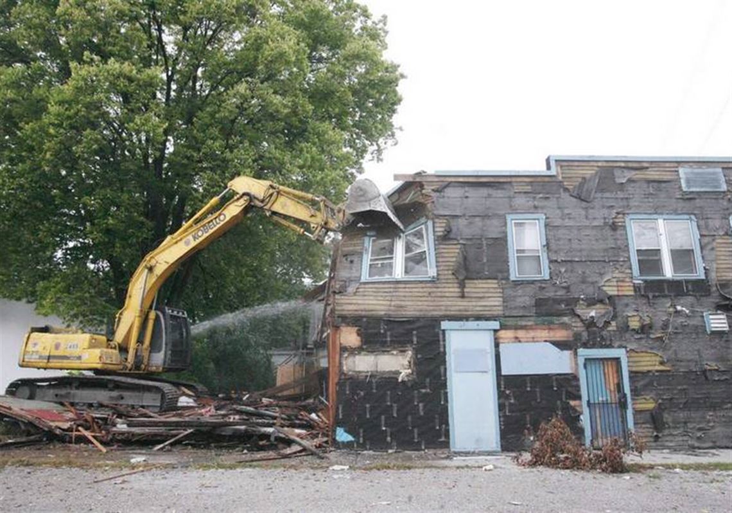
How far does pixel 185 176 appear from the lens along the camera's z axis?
17453mm

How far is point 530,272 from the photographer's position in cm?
1270

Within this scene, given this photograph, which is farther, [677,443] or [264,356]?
[264,356]

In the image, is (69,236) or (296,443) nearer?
(296,443)

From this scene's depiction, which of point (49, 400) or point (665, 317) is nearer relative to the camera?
point (665, 317)

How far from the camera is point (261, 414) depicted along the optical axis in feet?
43.5

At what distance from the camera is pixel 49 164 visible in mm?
15625

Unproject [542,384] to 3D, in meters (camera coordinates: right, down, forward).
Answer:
(3.60, 2.59, 11.97)

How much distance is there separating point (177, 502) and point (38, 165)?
40.4ft

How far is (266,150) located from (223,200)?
6.69 ft

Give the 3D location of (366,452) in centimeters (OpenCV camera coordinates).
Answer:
(2, 379, 1137)

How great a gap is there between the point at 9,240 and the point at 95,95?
5.88 meters

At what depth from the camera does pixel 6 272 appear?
58.5 feet

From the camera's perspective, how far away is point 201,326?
72.4ft

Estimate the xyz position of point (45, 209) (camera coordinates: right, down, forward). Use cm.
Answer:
(-943, -137, 1730)

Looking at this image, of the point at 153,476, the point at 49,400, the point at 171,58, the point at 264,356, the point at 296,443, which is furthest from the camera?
the point at 264,356

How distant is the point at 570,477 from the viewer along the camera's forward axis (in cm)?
896

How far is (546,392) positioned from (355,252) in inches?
194

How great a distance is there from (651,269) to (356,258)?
253 inches

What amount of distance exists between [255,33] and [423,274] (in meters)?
8.91

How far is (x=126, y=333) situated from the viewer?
1426 centimetres

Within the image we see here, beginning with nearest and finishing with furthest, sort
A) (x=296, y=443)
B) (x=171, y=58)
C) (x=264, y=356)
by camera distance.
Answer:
(x=296, y=443), (x=171, y=58), (x=264, y=356)

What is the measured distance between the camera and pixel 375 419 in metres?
11.7
